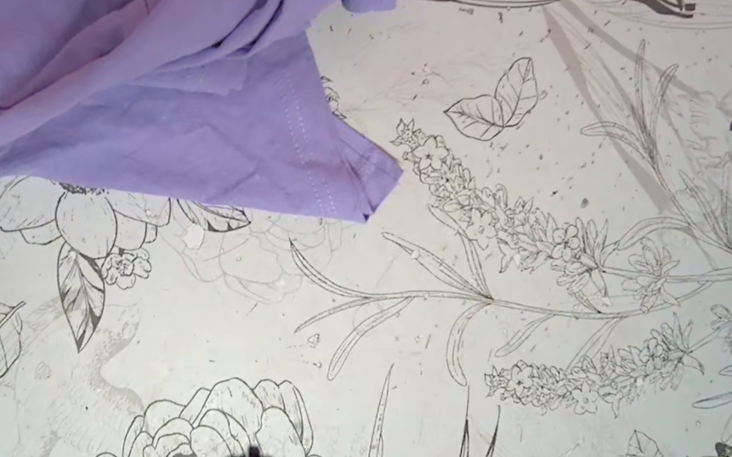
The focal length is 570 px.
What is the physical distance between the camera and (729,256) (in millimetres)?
446

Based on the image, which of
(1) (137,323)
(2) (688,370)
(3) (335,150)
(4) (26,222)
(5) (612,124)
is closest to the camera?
(4) (26,222)

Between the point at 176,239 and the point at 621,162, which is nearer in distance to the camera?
the point at 176,239

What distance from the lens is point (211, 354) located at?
303 mm

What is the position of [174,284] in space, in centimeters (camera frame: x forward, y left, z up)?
(29.1, 10.1, -2.8)

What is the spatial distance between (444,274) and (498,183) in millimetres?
62

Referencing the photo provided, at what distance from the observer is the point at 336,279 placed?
0.328 metres

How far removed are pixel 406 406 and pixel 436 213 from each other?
10.7 cm

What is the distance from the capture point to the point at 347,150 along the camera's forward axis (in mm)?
319

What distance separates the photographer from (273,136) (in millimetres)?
299

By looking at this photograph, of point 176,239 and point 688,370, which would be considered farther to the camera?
point 688,370

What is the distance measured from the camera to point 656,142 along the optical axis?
0.409 m

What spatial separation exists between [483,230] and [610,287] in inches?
3.96

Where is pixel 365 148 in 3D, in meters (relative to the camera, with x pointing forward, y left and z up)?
(0.323, 0.003, 0.043)

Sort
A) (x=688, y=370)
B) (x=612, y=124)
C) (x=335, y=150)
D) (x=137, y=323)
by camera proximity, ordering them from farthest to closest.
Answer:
(x=688, y=370) → (x=612, y=124) → (x=335, y=150) → (x=137, y=323)

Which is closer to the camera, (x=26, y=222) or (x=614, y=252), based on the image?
(x=26, y=222)

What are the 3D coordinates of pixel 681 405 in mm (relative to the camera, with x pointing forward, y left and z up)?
(443, -204, -108)

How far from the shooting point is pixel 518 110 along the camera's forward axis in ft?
1.193

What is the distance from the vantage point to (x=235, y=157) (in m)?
0.292

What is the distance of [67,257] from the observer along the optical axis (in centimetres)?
26.7

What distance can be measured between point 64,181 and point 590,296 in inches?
12.75

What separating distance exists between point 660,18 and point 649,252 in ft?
0.466

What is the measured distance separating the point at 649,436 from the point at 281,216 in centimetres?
29.1
